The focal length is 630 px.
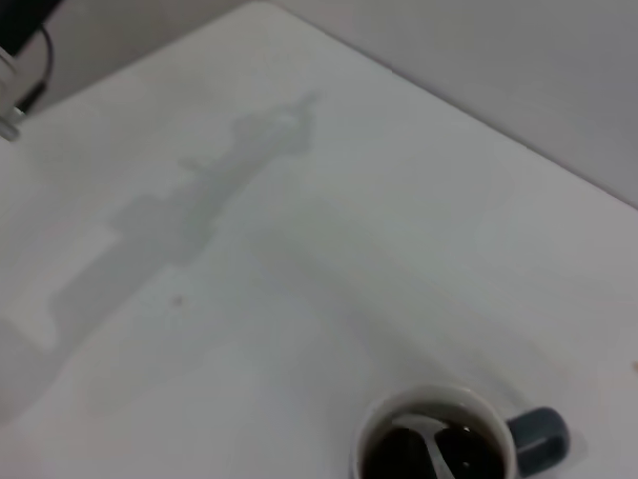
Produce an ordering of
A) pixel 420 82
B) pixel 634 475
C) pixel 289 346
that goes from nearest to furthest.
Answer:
pixel 634 475
pixel 289 346
pixel 420 82

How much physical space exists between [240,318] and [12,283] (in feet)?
0.681

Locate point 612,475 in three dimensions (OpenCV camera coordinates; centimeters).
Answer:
(16.9, 13.6, 36.5)

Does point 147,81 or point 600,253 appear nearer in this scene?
point 600,253

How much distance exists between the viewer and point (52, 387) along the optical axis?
46.8cm

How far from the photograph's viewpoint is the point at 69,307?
0.514 metres

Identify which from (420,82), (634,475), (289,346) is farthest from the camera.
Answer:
(420,82)

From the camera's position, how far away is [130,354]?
1.559 ft

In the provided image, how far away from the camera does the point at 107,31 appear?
802mm

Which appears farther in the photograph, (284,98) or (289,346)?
(284,98)

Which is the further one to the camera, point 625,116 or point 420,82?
point 420,82

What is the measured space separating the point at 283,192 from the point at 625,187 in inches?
10.80

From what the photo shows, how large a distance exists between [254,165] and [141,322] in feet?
0.593

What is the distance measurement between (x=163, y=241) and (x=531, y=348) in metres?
0.307

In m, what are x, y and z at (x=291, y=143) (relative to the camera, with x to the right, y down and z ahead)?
(-0.026, -0.090, 0.601)

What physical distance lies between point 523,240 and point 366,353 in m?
0.152

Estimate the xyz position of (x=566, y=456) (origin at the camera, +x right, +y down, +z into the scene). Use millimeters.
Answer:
(135, 118, 347)

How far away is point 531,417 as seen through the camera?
12.84 inches

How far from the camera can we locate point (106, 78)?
0.726 m

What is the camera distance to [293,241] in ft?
1.708

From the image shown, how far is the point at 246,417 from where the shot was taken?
0.427 meters

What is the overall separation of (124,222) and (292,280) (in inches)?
6.85

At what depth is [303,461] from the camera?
401mm
